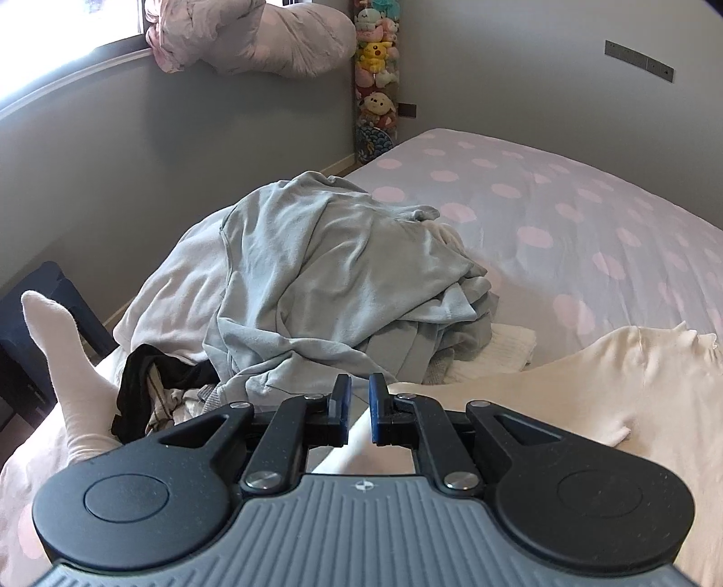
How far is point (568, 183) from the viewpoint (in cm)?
74.5

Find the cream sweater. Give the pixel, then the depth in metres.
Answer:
(588,389), 0.313 metres

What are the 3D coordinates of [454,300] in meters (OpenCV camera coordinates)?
(0.082, 0.001, 0.294)

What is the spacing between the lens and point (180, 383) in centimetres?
29.0

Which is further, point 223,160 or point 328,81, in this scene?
point 328,81

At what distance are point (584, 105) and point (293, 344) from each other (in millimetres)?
1905

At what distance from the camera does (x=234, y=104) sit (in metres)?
1.115

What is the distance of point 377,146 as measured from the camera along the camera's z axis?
1.897 meters

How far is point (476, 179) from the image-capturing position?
71.5cm

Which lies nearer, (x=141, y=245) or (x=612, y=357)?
(x=612, y=357)

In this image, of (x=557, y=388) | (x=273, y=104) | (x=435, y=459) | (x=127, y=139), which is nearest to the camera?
(x=435, y=459)

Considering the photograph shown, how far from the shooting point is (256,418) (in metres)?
0.090

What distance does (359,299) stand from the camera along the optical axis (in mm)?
279

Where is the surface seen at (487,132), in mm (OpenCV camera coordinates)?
(713, -966, 1669)

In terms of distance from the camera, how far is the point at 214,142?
1126 millimetres

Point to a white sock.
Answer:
(63, 361)

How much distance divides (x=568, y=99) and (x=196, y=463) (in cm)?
199.0

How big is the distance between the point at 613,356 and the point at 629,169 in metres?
1.672

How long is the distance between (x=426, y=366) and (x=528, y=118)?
180.9cm
